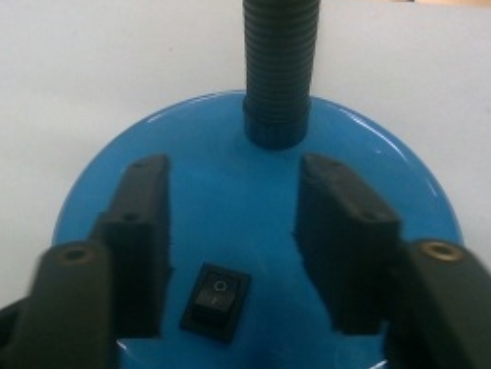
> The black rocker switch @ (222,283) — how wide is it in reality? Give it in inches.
0.5 inches.
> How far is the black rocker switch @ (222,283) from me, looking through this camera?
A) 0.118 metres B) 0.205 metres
A
